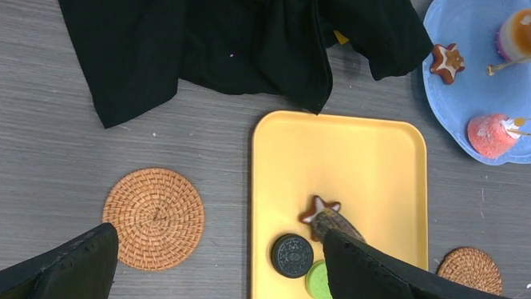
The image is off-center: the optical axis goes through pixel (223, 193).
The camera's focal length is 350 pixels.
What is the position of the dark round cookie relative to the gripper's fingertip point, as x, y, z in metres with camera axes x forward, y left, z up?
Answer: 0.207, -0.072, -0.041
